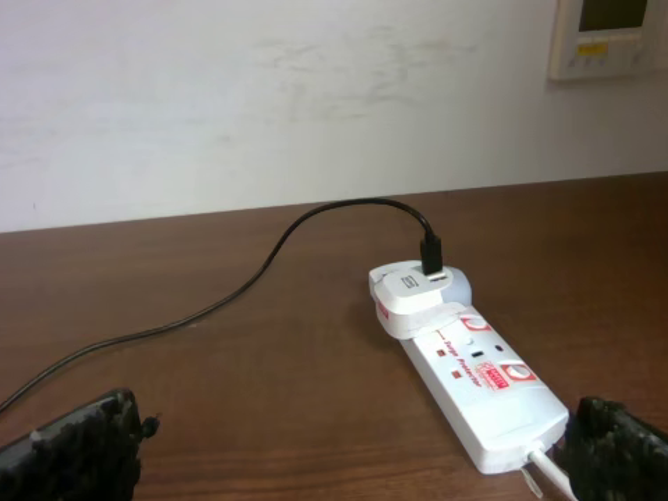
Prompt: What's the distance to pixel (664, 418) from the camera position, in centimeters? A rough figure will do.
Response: 27 cm, roughly.

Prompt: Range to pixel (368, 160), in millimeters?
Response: Approximately 593 mm.

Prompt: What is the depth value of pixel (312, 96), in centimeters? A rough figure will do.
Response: 55 cm.

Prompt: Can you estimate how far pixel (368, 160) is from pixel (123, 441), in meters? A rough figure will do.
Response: approx 0.53 m

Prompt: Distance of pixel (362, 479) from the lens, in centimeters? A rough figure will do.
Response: That's 26 cm.

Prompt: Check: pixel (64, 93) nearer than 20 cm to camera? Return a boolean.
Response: false

